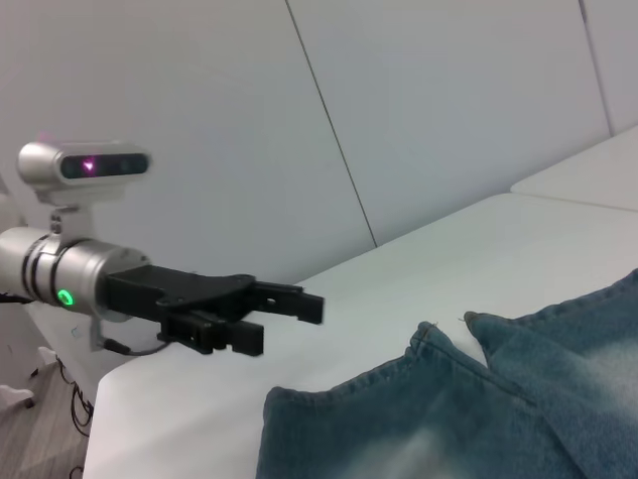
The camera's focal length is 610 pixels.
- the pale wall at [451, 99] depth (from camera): 0.844 metres.
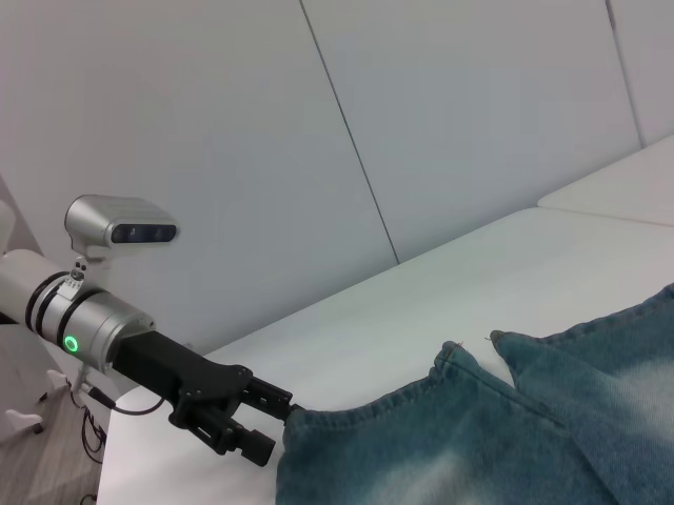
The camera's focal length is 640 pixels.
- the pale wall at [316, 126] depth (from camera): 0.807 metres.
